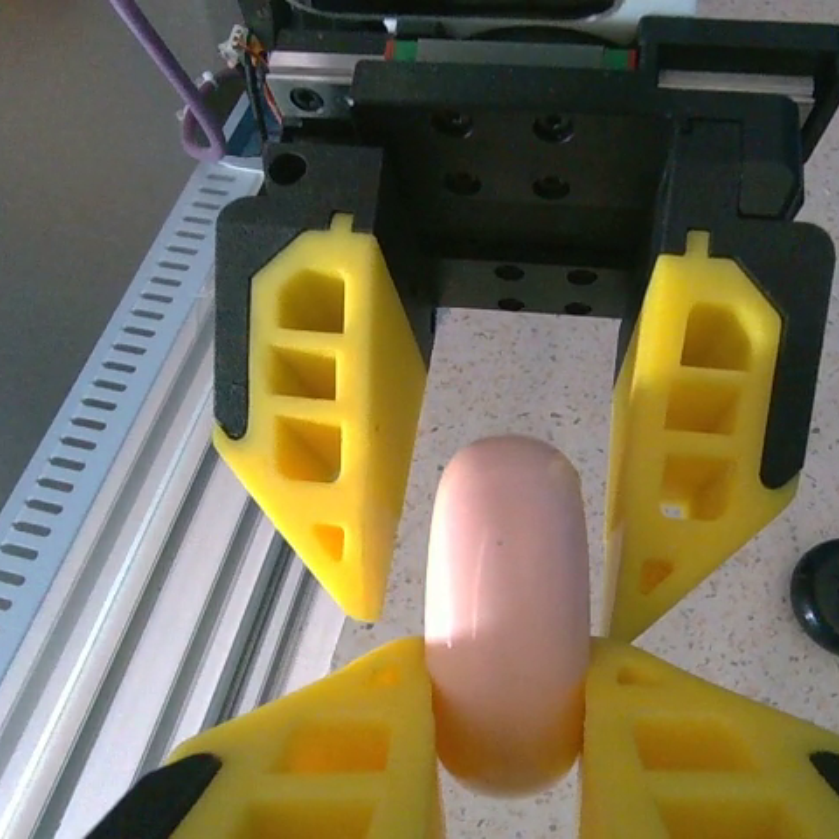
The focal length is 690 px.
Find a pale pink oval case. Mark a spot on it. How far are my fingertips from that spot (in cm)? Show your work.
Where the fingertips would meet: pixel (510, 680), depth ≈ 9.3 cm
Pale pink oval case: pixel (500, 568), depth ≈ 8.0 cm
Ahead = object depth - fingertip depth = 8.0 - 9.3 = -1.3 cm
Right of the fingertips ≈ -0.1 cm
Down from the fingertips ≈ -1.8 cm
Total distance = sqrt(ahead^2 + right^2 + down^2) = sqrt((-1.3)^2 + (-0.1)^2 + (-1.8)^2) = 2.2 cm
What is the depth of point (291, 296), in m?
0.109
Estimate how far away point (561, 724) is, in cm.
7.7
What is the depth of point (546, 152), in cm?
11.3
